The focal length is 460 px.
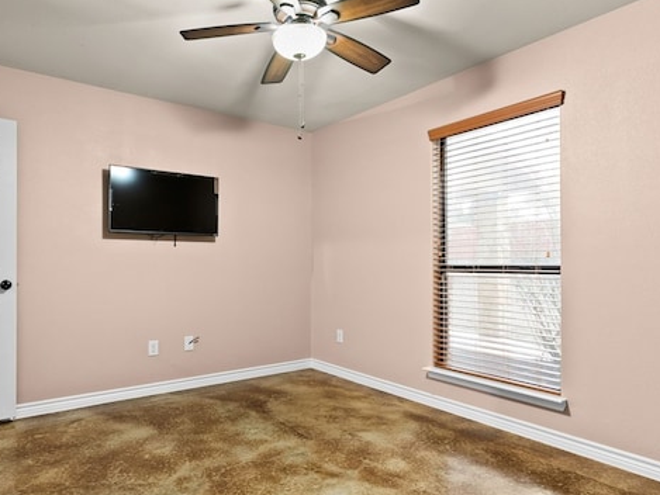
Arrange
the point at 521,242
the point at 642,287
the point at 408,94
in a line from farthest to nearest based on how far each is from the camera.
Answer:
the point at 408,94 → the point at 521,242 → the point at 642,287

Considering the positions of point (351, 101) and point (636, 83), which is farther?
point (351, 101)

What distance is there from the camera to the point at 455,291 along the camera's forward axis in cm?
339

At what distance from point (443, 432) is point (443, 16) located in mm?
2427

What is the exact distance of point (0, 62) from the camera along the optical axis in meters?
2.92

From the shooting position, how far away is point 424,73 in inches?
131

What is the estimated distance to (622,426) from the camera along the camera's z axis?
2.49 meters

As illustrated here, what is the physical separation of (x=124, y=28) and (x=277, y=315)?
271 centimetres

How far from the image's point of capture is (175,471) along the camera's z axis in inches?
87.6

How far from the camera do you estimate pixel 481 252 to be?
10.6 ft

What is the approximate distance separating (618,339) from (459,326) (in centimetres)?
101

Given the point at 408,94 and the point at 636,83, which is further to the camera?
the point at 408,94

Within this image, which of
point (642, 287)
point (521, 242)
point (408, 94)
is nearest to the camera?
point (642, 287)

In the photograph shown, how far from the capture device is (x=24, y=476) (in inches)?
83.3

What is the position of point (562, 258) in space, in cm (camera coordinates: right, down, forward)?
(134, 7, 278)

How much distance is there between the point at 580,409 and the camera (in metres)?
2.65

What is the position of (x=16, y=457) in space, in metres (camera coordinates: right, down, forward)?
(-1.71, 1.15, 2.32)

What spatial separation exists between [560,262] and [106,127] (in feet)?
10.7

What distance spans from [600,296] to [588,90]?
113 centimetres

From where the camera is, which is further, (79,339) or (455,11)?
(79,339)

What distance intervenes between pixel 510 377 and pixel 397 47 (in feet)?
7.26

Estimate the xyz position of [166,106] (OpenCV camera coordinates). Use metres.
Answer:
(-1.35, -1.16, 3.73)

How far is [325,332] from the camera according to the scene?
4.46 m
